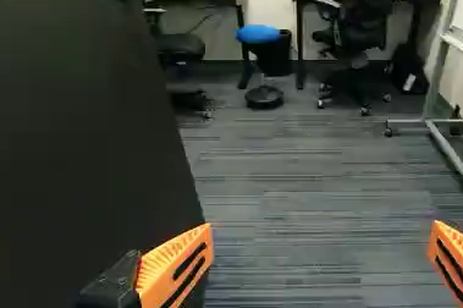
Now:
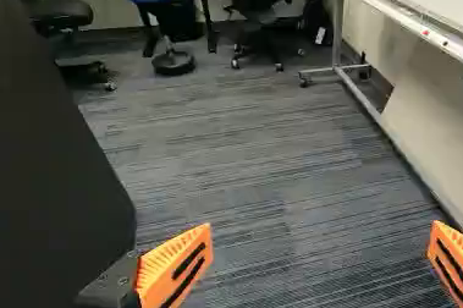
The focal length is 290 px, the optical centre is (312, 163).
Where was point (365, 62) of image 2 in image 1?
[459, 117]
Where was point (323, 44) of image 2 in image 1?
[411, 92]
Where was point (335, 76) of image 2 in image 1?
[423, 128]
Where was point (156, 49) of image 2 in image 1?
[251, 82]
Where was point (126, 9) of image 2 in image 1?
[231, 43]
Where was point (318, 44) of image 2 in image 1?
[405, 91]
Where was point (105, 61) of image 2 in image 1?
[206, 90]
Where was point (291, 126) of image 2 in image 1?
[373, 179]
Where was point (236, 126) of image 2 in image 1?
[316, 171]
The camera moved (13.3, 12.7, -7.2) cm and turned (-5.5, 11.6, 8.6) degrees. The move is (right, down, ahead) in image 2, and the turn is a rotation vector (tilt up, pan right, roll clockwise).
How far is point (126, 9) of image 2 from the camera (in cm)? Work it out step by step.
Same point in image 1: (231, 43)
Lens distortion: small
With the camera's turn undone = (231, 43) rotated by (5.5, -11.6, -8.6) degrees = (135, 16)
Shift in x = 135 - 126 = 9 px, too small to triangulate
Depth ≈ 273.9 cm
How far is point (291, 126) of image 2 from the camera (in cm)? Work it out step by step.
Same point in image 1: (373, 179)
Lens distortion: small
With the camera's turn undone = (373, 179) rotated by (5.5, -11.6, -8.6) degrees = (313, 146)
Shift in x = 313 - 291 = 22 px
Pixels from centre = 313 - 312 = 1 px
Depth = (focal length * move right - pixels from centre * move ahead) / shift = (290 * 13.3 - 1 * (-7.2)) / 22 = (3857 - (-7.2)) / 22 = 3864.2 / 22 = 175.6 cm
